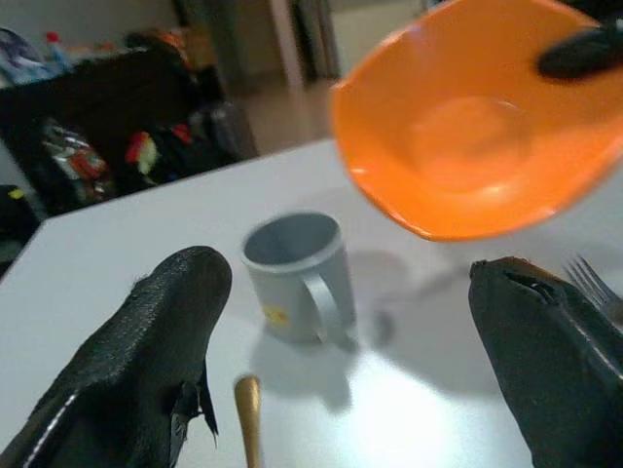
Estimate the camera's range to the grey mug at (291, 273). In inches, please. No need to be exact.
around 11 in
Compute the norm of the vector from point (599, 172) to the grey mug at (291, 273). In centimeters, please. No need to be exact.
around 19 cm
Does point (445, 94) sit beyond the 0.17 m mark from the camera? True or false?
true
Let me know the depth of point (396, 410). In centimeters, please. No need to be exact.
around 26 cm
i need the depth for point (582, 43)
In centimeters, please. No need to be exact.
around 24 cm
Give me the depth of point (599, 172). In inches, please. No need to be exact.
around 9 in
